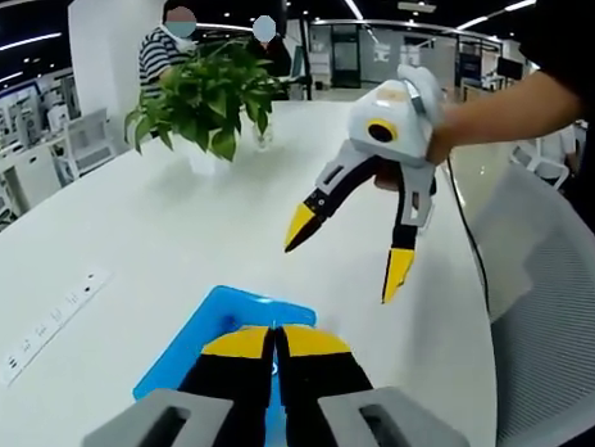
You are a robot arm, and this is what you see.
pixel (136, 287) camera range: 358 millimeters
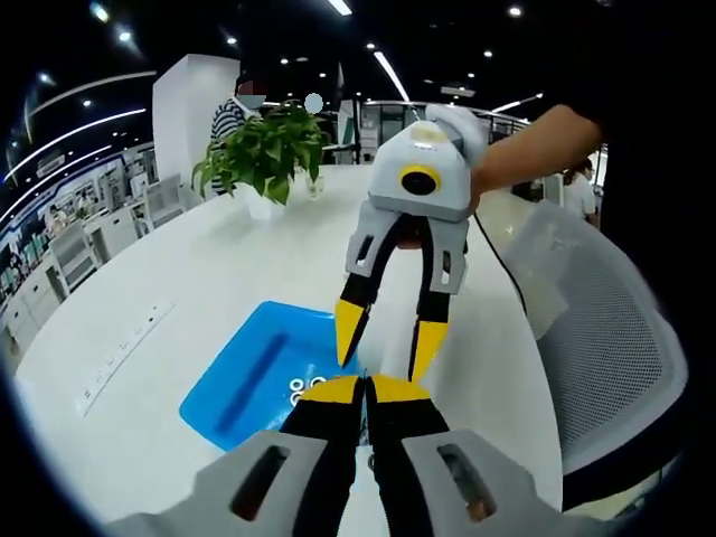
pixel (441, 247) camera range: 175 millimeters
